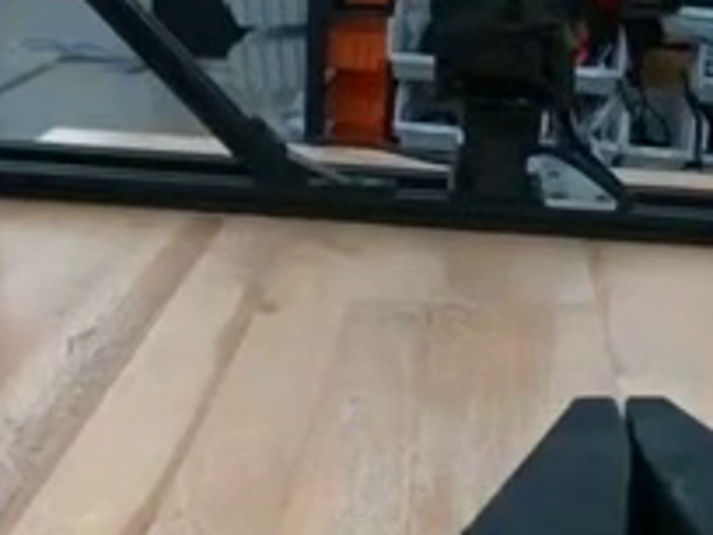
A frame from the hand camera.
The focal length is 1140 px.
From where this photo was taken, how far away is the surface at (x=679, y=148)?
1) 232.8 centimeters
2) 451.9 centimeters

1

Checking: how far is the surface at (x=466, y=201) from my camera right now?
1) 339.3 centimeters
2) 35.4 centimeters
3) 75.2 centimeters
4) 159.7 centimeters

3

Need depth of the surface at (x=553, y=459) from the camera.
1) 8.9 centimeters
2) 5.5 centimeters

1

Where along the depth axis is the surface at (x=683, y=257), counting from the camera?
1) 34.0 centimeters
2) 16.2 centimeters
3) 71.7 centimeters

3

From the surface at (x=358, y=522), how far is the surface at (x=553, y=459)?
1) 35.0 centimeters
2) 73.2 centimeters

1

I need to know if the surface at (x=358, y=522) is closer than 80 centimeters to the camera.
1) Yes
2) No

1

